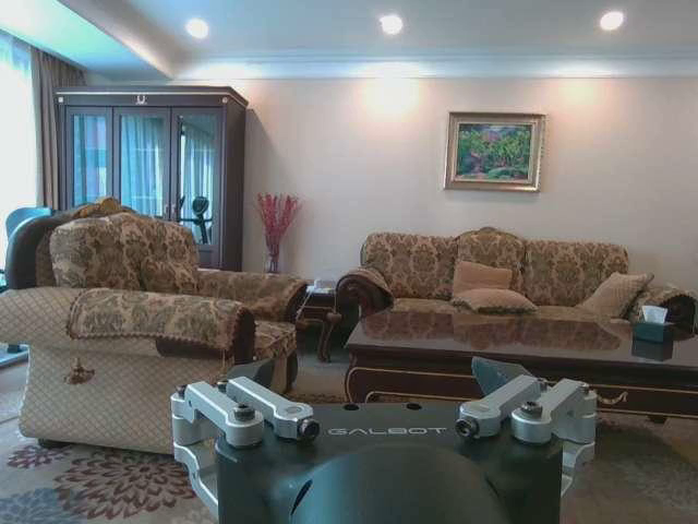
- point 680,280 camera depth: 3494 mm
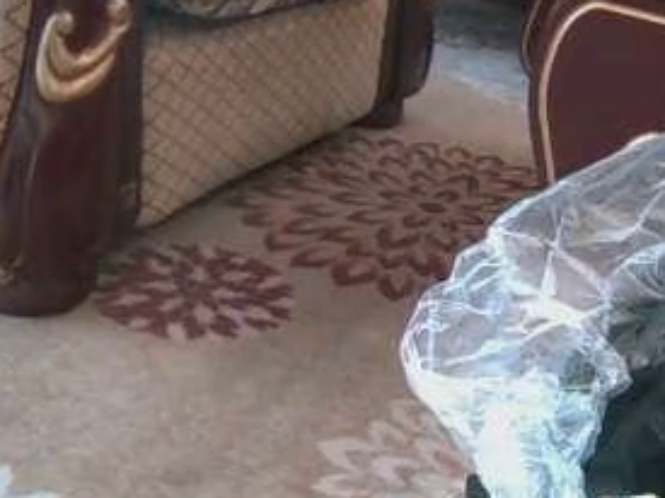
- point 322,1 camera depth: 1328 mm
